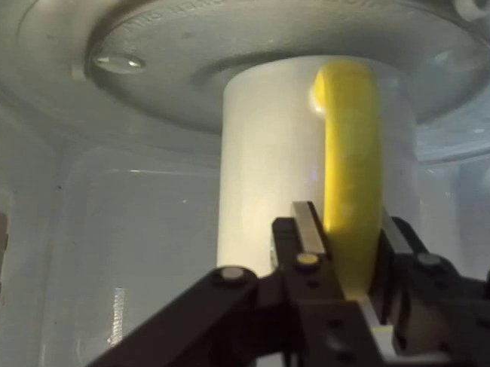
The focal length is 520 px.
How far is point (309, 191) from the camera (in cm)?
16.8
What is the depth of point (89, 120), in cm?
29.2
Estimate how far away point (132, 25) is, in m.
0.18
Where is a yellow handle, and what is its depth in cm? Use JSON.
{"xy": [353, 144], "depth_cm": 14.9}
